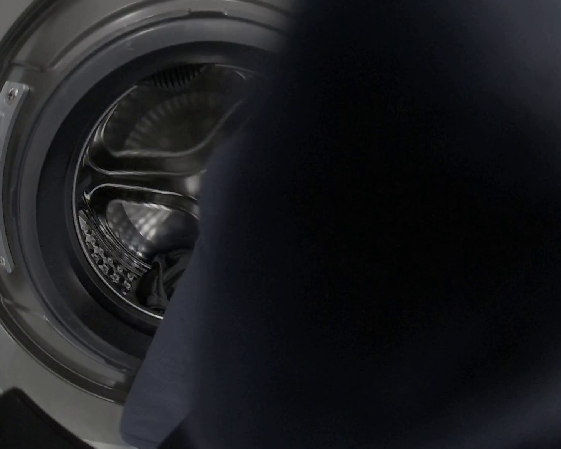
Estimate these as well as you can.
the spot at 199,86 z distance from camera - 32 centimetres
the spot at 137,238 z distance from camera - 38 centimetres
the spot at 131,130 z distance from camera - 30 centimetres
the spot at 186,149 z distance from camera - 34 centimetres
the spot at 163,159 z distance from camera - 33 centimetres
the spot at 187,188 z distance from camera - 37 centimetres
